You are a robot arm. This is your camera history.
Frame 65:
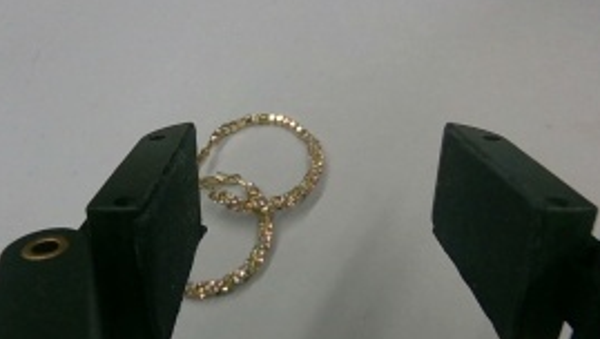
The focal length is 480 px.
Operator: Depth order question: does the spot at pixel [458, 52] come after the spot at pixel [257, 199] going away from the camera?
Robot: yes
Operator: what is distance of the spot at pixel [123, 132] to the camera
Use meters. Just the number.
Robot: 0.185
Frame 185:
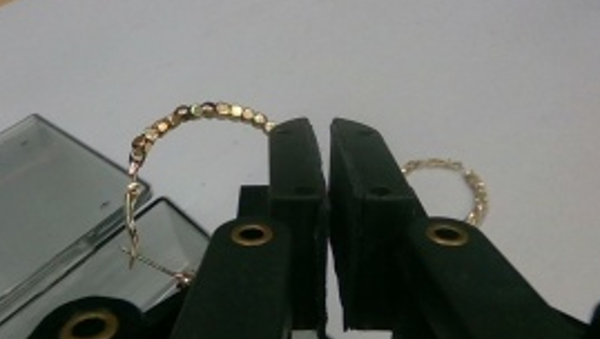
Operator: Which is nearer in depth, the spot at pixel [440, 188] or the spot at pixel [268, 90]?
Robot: spot at pixel [440, 188]
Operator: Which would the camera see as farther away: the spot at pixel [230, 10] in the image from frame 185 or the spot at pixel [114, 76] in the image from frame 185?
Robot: spot at pixel [230, 10] in the image from frame 185
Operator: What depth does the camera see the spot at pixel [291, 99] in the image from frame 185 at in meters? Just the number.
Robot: 0.275
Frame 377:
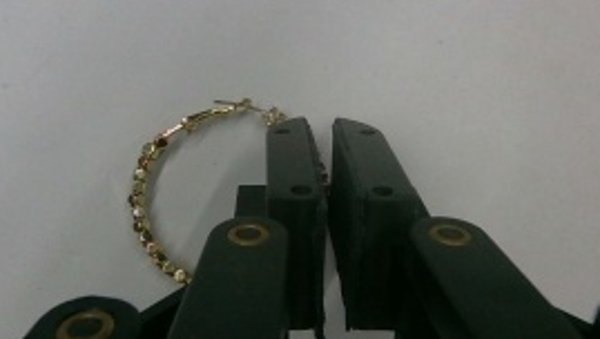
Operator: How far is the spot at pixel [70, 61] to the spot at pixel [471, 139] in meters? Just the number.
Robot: 0.097
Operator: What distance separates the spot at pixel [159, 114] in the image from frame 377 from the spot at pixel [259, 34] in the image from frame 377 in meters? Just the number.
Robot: 0.031
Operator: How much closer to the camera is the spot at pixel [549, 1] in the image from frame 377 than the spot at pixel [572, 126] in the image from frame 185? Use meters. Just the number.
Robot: 0.142
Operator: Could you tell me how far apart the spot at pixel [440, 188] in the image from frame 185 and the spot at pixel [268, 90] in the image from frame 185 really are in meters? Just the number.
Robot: 0.111
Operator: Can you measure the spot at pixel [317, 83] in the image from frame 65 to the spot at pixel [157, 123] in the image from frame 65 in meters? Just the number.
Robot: 0.064
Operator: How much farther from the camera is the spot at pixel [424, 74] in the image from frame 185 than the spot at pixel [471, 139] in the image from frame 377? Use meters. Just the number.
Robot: 0.175
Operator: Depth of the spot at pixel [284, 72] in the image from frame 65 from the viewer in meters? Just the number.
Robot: 0.194
